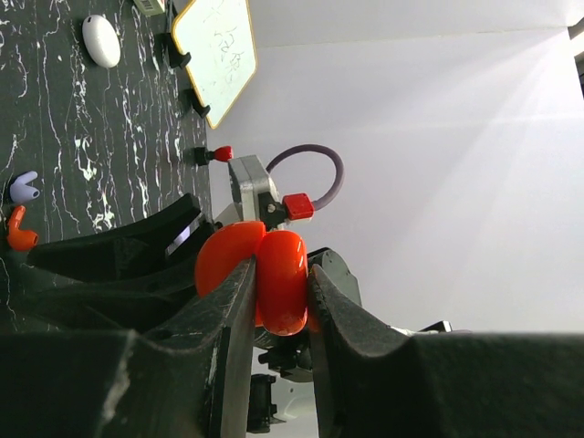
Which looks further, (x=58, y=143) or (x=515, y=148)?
(x=515, y=148)

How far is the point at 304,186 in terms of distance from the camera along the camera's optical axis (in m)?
0.906

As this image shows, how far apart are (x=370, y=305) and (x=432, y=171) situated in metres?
0.368

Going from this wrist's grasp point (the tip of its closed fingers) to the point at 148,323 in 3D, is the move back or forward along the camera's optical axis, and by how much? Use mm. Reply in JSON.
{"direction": "forward", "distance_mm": 96}

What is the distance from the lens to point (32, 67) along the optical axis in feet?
0.912

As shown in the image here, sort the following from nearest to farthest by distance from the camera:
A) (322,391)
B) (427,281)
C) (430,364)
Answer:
1. (430,364)
2. (322,391)
3. (427,281)

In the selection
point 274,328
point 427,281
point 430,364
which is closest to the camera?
point 430,364

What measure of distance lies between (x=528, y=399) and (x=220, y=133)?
0.940 meters

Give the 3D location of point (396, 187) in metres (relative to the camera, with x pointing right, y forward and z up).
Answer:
(0.277, 0.892, 0.085)

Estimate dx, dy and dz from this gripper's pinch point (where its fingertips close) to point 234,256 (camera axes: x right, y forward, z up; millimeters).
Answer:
(-19, -6, 5)

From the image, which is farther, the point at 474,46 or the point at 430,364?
the point at 474,46

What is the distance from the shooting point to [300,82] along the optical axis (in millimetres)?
923

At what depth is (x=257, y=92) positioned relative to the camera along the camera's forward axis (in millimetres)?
924

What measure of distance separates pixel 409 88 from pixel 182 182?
0.626 meters

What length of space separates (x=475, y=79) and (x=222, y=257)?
99.1cm

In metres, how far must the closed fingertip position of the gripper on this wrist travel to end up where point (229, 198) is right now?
0.771

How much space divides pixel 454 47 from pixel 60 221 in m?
0.989

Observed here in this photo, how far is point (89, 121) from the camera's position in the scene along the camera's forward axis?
355 mm

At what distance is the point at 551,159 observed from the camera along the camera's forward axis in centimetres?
87.7

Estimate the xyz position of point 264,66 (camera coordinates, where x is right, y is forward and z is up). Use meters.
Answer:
(-0.055, 0.929, 0.405)

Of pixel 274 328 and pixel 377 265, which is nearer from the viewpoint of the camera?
pixel 274 328

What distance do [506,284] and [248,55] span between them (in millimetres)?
828

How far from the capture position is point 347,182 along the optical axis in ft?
2.954

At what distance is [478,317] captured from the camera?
869 mm

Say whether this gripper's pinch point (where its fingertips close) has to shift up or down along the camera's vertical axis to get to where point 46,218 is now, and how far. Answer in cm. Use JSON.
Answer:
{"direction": "up", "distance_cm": 2.1}

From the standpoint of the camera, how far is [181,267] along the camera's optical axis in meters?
0.235

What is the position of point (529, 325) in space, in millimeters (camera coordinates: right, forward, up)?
(598, 865, -254)
